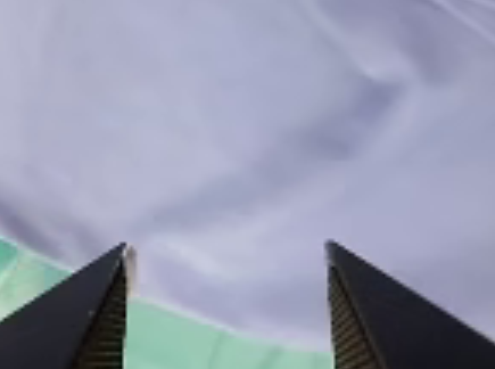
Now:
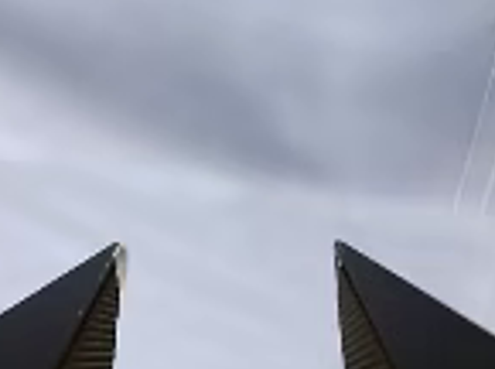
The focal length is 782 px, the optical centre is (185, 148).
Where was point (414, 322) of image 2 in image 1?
on the gripper
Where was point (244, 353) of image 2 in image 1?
[438, 195]
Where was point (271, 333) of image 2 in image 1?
[469, 165]
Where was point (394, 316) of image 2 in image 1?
on the gripper
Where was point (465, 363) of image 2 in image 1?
on the gripper
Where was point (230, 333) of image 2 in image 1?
[423, 170]
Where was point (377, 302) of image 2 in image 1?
on the gripper
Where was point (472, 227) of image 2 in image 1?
out of view
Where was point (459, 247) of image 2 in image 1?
out of view
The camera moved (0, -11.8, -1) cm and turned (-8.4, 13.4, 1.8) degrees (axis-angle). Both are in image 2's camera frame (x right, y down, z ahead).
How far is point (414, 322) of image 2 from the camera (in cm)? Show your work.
Match in image 1: it moves with the camera, so can't triangulate
Estimated depth: about 12.4 cm
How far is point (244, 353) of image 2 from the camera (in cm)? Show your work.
Match in image 1: (438, 195)
Lens distortion: small
Corrected for the turn = (438, 195) rotated by (8.4, -13.4, -1.8) degrees = (247, 75)
Shift in y = 75 - 353 = -278 px
Pixels from centre = 75 - 148 = -73 px
Depth = (focal length * move down - pixels from centre * move ahead) / shift = (782 * (-11.8) - (-73) * (-1)) / (-278) = (-9227.6 - 73) / (-278) = -9300.6 / (-278) = 33.5 cm
